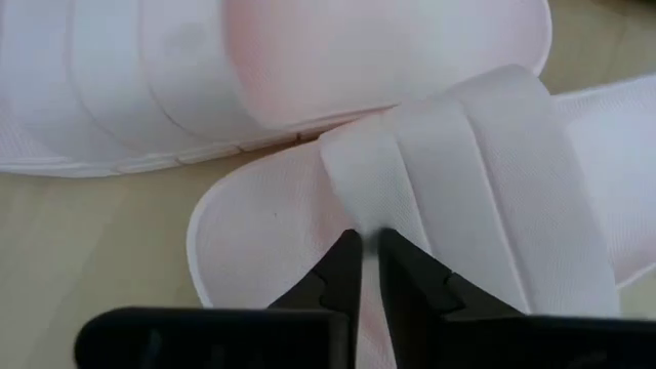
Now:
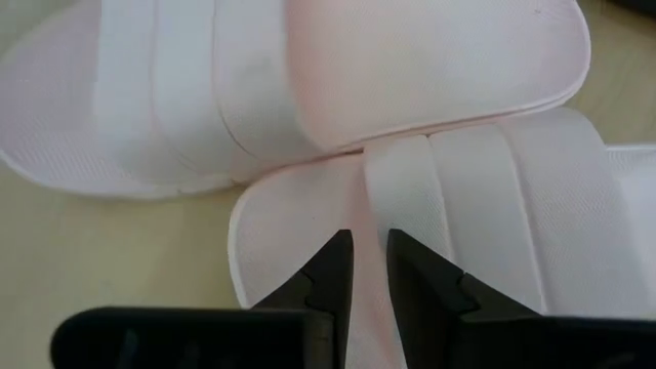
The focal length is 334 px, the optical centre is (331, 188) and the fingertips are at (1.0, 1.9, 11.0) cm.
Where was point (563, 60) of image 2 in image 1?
[526, 33]
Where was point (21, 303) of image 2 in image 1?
out of view
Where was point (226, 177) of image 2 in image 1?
[165, 157]
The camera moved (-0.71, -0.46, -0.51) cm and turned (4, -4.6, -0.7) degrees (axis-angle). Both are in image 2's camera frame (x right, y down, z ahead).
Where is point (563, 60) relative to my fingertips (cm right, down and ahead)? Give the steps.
Same point in image 1: (526, 33)
Lens distortion: small
With the camera's turn undone = (526, 33) rotated by (-4, 4.6, 0.7) degrees = (559, 56)
Parallax in x = 559 - 563 = -4 px, too small to triangulate
Depth by eye ~ 14.9 cm
Right of the camera ~ 10.5 cm
Down from the camera ~ -5.8 cm
Offset = (right, down, depth) - fingertips = (10.5, -5.8, 14.9) - (1.0, 1.9, 11.0) = (9.5, -7.7, 3.9) cm
Would the fingertips close on that exact spot? no
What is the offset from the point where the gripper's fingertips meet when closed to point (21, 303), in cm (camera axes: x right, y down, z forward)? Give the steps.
Same point in image 1: out of view, so can't triangulate
Depth by eye ~ 14.3 cm
Right of the camera ~ -13.5 cm
Down from the camera ~ 5.0 cm
Offset = (right, down, depth) - fingertips = (-13.5, 5.0, 14.3) - (1.0, 1.9, 11.0) = (-14.5, 3.1, 3.3) cm
Would the fingertips close on that exact spot? no
